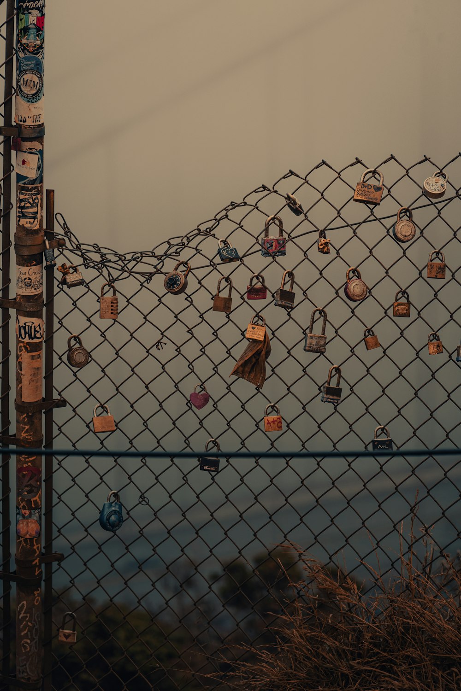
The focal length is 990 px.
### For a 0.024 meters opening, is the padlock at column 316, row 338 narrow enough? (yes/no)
no

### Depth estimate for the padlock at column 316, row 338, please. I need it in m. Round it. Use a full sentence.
The camera is separated from the padlock at column 316, row 338 by 2.1 meters.

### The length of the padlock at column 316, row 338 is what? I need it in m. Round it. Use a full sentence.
In real life, the padlock at column 316, row 338 is about 0.1 meters long.

